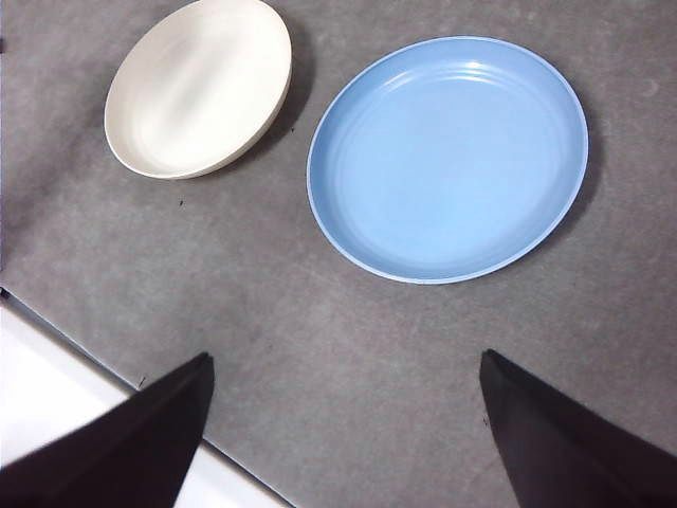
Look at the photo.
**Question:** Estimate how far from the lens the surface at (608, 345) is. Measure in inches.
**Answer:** Somewhere near 11.5 in.

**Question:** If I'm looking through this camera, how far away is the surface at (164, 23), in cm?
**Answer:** Approximately 50.2 cm.

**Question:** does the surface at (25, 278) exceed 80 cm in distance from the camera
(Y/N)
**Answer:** N.

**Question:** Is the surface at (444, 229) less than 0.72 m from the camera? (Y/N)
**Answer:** Y.

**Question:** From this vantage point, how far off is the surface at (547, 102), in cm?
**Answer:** The camera is 34.4 cm from the surface at (547, 102).

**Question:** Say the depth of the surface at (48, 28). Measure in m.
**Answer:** Roughly 0.600 m.

